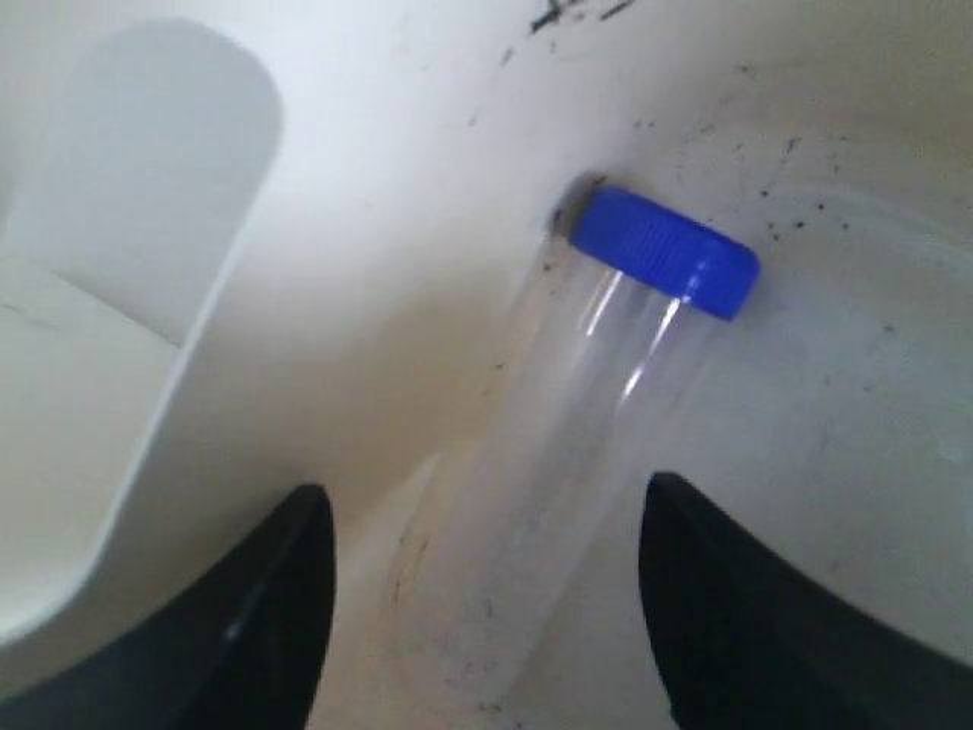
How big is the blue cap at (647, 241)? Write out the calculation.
Actual size ≈ 3.4 cm
Edge pixels: (585, 210), (748, 291)
Size in pixels = √((748 - 585)² + (291 - 210)²) = 182 px
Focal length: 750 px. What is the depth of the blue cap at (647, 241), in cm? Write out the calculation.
Depth = focal length · actual size / size in pixels = 750 · 3.4 / 182 = 14.0 cm
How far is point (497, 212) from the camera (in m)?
0.13
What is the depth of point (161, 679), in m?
0.07
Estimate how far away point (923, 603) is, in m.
0.13
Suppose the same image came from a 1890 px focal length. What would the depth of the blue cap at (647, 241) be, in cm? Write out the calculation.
Depth = focal length · actual size / size in pixels = 1890 · 3.4 / 182 = 35.3 cm
